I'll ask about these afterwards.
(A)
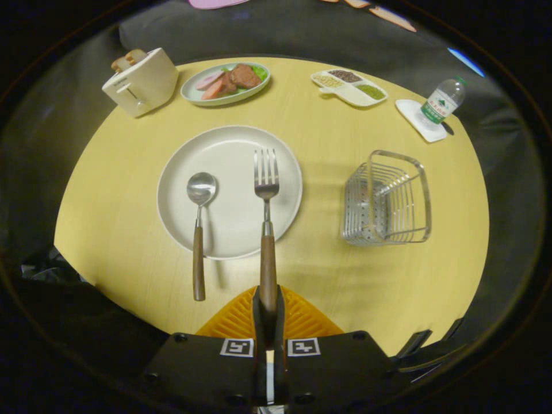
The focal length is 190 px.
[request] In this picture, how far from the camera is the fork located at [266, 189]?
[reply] 18.4 cm
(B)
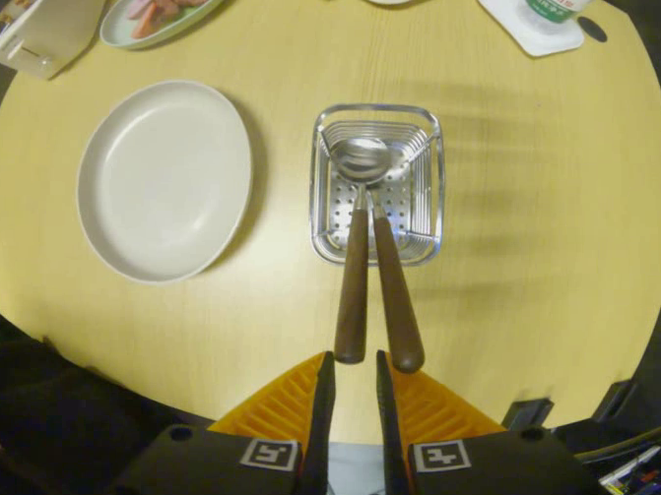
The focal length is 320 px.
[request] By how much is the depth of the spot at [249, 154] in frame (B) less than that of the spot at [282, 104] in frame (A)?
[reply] 6.6 cm
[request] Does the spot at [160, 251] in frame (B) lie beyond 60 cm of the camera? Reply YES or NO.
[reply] NO
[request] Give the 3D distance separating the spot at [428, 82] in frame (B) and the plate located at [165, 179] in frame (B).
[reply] 28.2 cm
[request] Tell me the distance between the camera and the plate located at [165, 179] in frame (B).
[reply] 28.6 cm
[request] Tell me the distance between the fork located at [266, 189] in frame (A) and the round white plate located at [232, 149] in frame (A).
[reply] 14.7 cm
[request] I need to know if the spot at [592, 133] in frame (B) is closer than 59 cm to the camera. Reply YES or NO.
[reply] YES
